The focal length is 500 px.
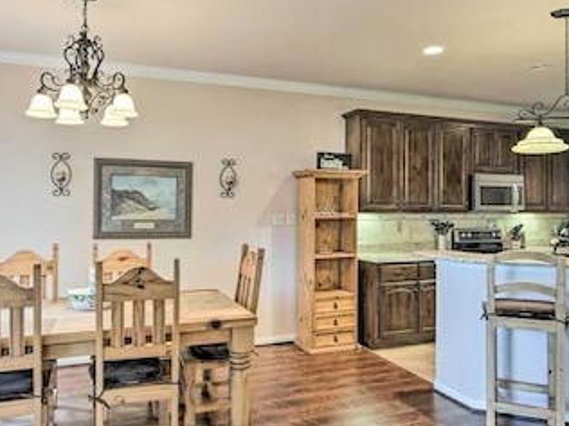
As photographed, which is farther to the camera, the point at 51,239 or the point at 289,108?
the point at 289,108

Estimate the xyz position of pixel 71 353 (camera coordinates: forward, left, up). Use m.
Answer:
(2.73, 1.16, -0.76)

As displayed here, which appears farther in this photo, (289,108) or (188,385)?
(289,108)

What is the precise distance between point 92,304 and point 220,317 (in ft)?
2.79

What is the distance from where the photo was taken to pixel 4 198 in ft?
14.3

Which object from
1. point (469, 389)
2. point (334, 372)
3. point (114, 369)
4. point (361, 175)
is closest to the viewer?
point (114, 369)

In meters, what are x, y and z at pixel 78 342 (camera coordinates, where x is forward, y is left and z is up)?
(2.72, 1.12, -0.70)

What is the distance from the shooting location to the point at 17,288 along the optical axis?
2.42 m

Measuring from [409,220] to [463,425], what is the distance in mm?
3107

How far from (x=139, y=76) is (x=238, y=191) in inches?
58.2

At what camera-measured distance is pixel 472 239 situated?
6.05 meters

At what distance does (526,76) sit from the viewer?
16.8ft

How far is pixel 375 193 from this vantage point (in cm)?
552

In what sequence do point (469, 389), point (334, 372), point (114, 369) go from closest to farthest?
point (114, 369) < point (469, 389) < point (334, 372)

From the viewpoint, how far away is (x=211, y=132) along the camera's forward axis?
16.6 ft

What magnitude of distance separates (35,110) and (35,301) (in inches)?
45.7

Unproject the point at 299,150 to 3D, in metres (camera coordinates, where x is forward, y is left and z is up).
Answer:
(5.44, -0.16, 0.69)

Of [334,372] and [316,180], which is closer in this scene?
[334,372]

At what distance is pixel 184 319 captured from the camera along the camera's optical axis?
2.97 metres

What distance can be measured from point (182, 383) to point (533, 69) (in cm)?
424

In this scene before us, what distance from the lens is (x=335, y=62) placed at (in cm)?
460

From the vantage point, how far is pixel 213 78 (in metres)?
5.04

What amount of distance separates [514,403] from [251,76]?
3.70m
